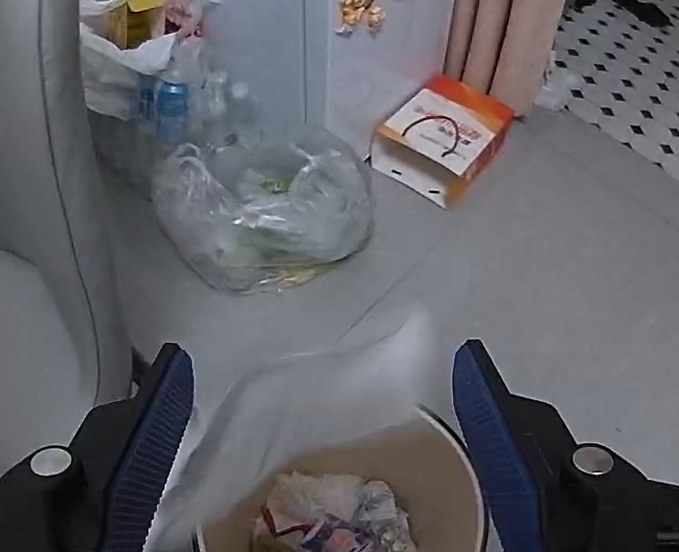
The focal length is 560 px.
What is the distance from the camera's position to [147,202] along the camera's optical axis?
113.5 centimetres

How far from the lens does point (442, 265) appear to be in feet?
3.559

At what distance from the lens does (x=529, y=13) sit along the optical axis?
1.026 meters

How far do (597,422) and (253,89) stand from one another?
2.966 ft

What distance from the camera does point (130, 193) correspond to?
114.2 centimetres

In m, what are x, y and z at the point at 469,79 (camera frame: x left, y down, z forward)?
(-0.310, -0.456, 1.244)

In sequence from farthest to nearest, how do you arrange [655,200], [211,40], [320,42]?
[655,200] > [211,40] > [320,42]

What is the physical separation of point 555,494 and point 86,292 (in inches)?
14.91

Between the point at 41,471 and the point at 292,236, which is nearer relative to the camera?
the point at 41,471

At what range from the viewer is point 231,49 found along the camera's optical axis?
101.2 cm

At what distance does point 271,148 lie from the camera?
896 millimetres

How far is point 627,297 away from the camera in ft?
3.449

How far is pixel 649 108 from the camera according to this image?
141.0cm

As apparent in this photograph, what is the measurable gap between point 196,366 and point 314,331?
0.216 meters

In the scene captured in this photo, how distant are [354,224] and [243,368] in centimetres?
31.0

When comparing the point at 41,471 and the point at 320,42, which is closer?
the point at 41,471

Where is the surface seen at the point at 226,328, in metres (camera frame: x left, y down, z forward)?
(0.201, 0.096, 0.990)

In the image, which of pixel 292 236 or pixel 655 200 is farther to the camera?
pixel 655 200

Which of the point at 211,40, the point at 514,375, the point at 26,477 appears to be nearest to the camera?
the point at 26,477

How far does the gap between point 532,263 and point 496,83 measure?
1.412 ft

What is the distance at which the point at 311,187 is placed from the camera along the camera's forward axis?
2.872 feet

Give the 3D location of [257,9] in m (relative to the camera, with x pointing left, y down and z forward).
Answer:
(0.142, -0.461, 0.893)

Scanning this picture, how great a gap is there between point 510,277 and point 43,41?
96.7 cm
